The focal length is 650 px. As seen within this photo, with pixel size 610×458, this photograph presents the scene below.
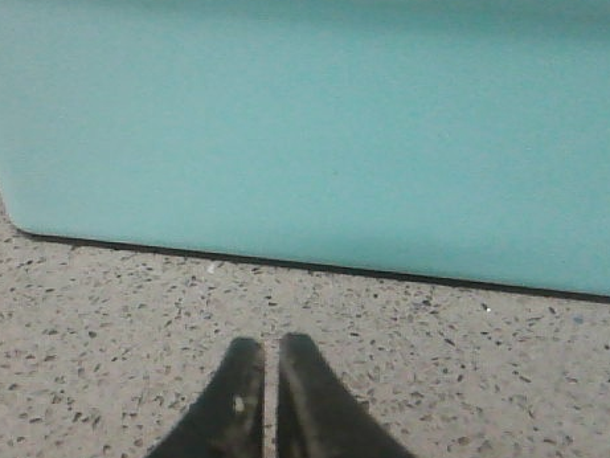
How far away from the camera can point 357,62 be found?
0.17 m

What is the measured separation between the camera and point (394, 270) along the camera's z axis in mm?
216

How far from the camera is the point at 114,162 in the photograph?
0.644 ft

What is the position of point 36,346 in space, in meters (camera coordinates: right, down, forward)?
(-0.077, 0.034, 0.184)

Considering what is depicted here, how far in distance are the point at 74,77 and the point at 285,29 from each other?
0.06 m

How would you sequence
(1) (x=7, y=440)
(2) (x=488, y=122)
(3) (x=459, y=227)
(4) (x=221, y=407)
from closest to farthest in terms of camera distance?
(4) (x=221, y=407) → (1) (x=7, y=440) → (2) (x=488, y=122) → (3) (x=459, y=227)

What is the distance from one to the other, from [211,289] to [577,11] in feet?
0.42

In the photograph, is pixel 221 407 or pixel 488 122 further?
pixel 488 122

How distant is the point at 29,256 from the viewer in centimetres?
21.6

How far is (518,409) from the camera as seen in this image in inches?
7.07

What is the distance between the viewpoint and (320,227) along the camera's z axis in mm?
206

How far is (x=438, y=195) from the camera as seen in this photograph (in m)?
0.20

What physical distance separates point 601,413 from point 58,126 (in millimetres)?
172

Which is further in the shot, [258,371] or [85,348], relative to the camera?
[85,348]

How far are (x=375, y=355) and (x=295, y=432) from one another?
0.354 feet

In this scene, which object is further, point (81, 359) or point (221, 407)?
point (81, 359)

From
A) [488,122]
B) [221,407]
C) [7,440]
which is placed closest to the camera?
[221,407]

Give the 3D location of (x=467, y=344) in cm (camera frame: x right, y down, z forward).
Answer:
(4.8, 3.4, 19.8)

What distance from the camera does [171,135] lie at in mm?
188

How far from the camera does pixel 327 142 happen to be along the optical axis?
18.6 cm

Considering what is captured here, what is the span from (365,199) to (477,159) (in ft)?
0.11

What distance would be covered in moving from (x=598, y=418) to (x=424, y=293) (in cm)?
6.1

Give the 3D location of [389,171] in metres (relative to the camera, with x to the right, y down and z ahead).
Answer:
(0.024, -0.017, 0.191)
